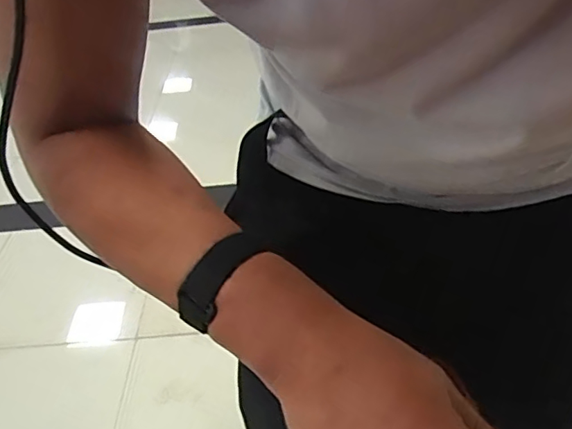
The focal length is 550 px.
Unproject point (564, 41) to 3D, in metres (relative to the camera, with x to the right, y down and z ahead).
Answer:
(0.126, -0.078, 0.255)

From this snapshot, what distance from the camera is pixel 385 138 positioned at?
38.7cm

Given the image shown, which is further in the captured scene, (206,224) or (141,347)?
(141,347)

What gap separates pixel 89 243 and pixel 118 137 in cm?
7.7

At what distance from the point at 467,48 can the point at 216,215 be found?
17.7cm

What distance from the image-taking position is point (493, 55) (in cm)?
27.2

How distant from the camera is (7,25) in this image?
0.34 meters

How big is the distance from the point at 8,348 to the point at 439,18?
70.56 inches

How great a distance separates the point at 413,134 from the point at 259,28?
118 millimetres

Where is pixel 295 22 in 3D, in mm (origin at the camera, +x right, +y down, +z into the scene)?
(5, -96, 281)

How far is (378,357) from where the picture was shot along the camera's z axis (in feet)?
0.98

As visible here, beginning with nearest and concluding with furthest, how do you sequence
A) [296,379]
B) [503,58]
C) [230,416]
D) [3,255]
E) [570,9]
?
[570,9], [503,58], [296,379], [230,416], [3,255]

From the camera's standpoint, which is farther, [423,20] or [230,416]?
[230,416]

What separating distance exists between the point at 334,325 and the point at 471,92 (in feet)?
0.47

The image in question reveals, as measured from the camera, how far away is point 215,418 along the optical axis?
52.23 inches

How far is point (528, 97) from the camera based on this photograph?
0.28 metres

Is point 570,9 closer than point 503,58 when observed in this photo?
Yes

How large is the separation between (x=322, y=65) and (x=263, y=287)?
129 mm

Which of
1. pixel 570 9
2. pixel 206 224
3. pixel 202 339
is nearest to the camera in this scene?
pixel 570 9

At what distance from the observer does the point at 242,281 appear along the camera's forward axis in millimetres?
320

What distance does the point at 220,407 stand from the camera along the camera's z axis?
1347mm

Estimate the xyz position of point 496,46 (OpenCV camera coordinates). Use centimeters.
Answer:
(10.0, -8.0, 26.8)

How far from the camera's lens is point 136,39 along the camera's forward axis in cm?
34.1
